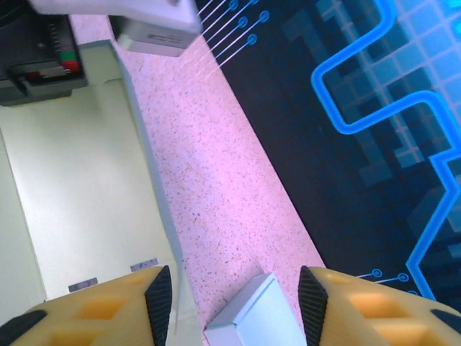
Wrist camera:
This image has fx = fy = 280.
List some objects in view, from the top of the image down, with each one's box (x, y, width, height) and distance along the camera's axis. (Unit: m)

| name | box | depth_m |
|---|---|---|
| white plastic device | [29, 0, 173, 56] | 0.134 |
| black plastic device | [0, 0, 87, 106] | 0.109 |
| black and blue mat | [197, 0, 264, 310] | 0.476 |
| light blue box | [410, 4, 30, 31] | 0.402 |
| light blue box | [421, 27, 34, 30] | 0.403 |
| light blue box | [395, 44, 29, 28] | 0.423 |
| light blue box | [372, 58, 27, 27] | 0.441 |
| light blue box | [398, 153, 21, 15] | 0.461 |
| white cardboard box | [205, 274, 101, 72] | 0.311 |

